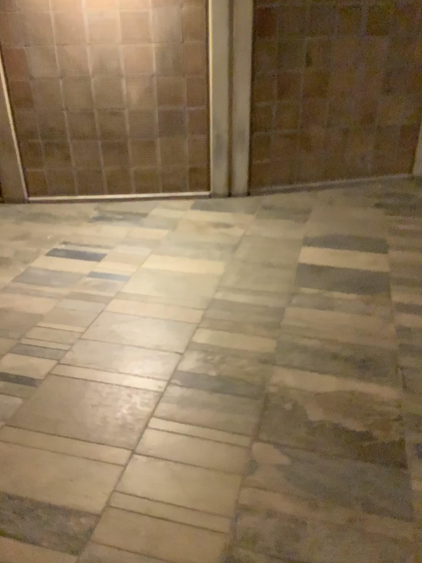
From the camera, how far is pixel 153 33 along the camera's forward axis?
4014mm

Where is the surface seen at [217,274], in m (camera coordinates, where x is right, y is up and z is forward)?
(0.04, 0.04, 3.36)

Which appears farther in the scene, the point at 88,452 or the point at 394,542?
the point at 88,452

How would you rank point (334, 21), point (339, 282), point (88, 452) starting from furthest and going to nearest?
point (334, 21)
point (339, 282)
point (88, 452)

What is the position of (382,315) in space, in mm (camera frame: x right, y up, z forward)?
(980, -195, 2872)

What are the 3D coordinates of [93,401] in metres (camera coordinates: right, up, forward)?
(-0.54, -0.55, 2.29)

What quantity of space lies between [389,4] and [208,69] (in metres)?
1.65

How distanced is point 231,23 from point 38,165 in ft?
6.80

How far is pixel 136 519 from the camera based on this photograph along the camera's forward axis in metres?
1.76

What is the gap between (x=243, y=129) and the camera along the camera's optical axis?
4441mm

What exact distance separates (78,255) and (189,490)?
2214 millimetres

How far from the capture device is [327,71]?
14.3ft

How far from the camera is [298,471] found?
6.31 feet

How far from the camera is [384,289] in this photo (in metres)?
3.13

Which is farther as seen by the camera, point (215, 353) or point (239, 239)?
point (239, 239)

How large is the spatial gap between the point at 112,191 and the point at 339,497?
3.52 metres

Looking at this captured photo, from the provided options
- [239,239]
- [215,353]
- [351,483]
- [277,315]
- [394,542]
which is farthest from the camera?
[239,239]

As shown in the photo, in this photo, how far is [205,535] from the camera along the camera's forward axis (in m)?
1.70

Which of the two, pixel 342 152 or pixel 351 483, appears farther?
pixel 342 152

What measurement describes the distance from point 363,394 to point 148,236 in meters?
2.20

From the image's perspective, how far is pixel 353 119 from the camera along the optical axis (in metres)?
4.64

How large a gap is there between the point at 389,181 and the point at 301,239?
1.69 meters

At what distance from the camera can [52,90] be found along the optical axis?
4173 millimetres
